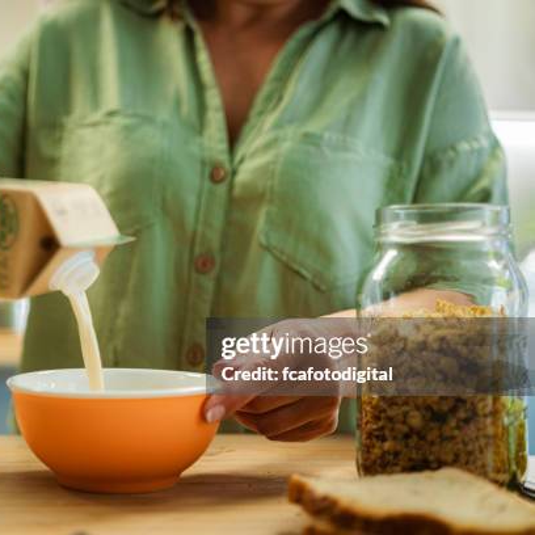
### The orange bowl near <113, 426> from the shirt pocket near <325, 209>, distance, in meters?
Roughly 0.41 m in a straight line.

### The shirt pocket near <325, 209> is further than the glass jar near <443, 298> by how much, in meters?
0.34 m.

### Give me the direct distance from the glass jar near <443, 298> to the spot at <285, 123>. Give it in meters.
0.38 m

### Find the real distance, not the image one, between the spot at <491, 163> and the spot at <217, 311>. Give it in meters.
Roughly 0.27 m in a straight line.

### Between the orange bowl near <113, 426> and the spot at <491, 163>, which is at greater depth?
The spot at <491, 163> lies farther out.

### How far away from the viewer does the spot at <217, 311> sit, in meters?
The depth is 1.30 m.

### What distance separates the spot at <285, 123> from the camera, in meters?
1.30 m.

